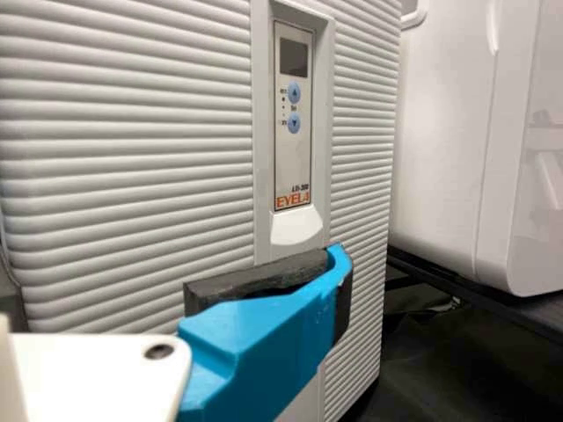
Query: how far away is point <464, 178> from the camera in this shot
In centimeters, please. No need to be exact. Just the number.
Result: 35
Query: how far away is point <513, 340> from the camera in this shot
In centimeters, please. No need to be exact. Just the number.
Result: 55
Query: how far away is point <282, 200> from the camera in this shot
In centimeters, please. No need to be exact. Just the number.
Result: 26
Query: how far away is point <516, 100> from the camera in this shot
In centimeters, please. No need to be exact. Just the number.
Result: 30
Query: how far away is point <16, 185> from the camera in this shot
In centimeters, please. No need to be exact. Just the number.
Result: 15
